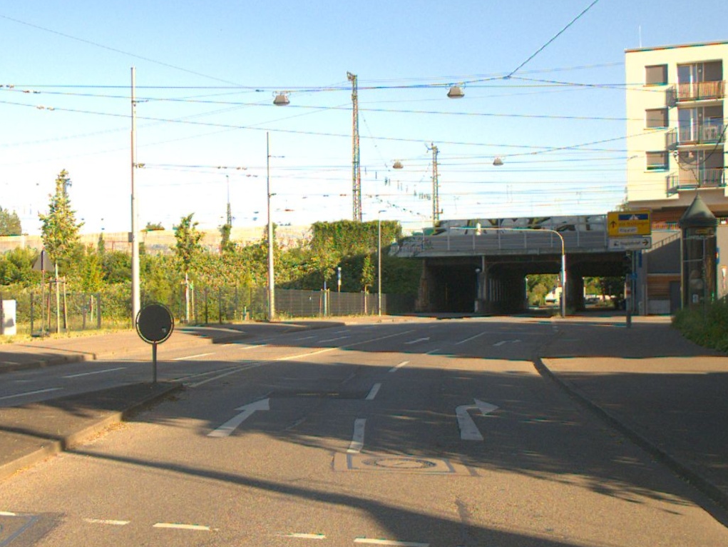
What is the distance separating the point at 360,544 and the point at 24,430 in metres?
6.76

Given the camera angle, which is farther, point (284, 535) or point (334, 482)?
point (334, 482)

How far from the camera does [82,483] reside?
962 centimetres

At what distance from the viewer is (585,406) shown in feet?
57.9

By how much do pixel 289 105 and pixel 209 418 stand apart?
2674 cm

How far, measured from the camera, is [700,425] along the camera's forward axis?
15.1 meters

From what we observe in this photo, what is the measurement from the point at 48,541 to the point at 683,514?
4.69m

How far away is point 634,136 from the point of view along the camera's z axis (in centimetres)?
8134

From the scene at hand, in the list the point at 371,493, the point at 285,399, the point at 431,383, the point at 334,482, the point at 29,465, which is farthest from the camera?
the point at 431,383

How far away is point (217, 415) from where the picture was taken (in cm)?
1572

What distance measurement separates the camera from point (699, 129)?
81.1m

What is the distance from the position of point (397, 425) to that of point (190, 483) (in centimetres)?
518

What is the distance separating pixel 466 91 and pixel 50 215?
16.6 m

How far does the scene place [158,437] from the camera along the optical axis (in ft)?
42.8

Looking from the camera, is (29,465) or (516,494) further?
(29,465)

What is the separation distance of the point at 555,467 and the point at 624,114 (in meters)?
73.3

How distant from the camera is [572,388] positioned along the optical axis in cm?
2001

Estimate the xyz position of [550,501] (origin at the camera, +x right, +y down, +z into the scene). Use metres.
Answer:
(1.44, 1.69, 9.09)

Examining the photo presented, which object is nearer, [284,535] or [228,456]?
[284,535]

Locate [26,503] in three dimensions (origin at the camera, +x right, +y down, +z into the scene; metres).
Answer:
(-2.55, 1.66, 8.52)

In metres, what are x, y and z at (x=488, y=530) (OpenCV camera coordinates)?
(0.84, 1.67, 7.93)

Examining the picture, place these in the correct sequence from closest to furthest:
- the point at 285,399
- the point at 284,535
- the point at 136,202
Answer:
1. the point at 284,535
2. the point at 285,399
3. the point at 136,202

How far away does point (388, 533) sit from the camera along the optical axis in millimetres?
7772
